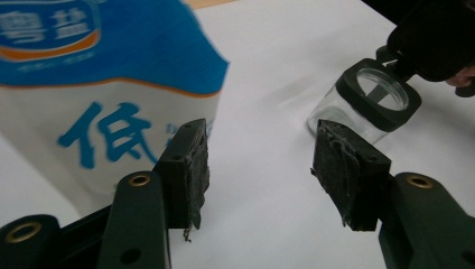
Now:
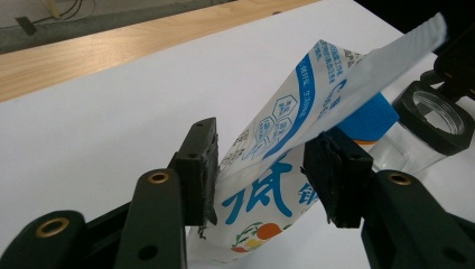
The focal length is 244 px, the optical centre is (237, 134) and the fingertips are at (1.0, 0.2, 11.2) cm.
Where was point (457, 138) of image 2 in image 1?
[396, 113]
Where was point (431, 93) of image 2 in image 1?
[381, 71]
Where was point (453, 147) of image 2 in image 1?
[390, 123]
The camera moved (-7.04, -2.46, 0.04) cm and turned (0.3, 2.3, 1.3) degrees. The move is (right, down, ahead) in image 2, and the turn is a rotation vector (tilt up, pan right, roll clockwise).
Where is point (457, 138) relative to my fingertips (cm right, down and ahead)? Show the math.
Match in image 1: (396, 113)
Lens distortion: small
Corrected for the turn = (396, 113) rotated by (-0.3, -2.3, -1.3) degrees = (382, 111)
Disparity in x = 382 - 457 = -75 px
Pixels from centre = 382 - 237 = 145 px
Depth = (focal length * move right - pixels from centre * move ahead) / disparity = (244 * (-7.04) - 145 * 0.04) / (-75) = (-1717.76 - 5.8) / (-75) = -1723.56 / (-75) = 23.0 cm
Right of the camera ≈ 21.0 cm
Down from the camera ≈ 0.4 cm
From the fingertips = (right, down, depth) - fingertips = (21.0, 0.4, 23.0) - (1.0, 0.2, 11.2) = (20.0, 0.2, 11.8) cm
Would the fingertips close on that exact spot? no
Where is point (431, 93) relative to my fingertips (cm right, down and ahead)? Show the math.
Match in image 1: (381, 71)
Lens distortion: small
Corrected for the turn = (381, 71) rotated by (-0.3, -2.3, -1.3) degrees = (367, 71)
Disparity in x = 367 - 431 = -64 px
Pixels from centre = 367 - 237 = 130 px
Depth = (focal length * move right - pixels from centre * move ahead) / disparity = (244 * (-7.04) - 130 * 0.04) / (-64) = (-1717.76 - 5.2) / (-64) = -1722.96 / (-64) = 26.9 cm
Right of the camera ≈ 21.7 cm
Down from the camera ≈ -4.6 cm
From the fingertips = (right, down, depth) - fingertips = (21.7, -4.6, 26.9) - (1.0, 0.2, 11.2) = (20.7, -4.8, 15.7) cm
Would the fingertips close on that exact spot? no
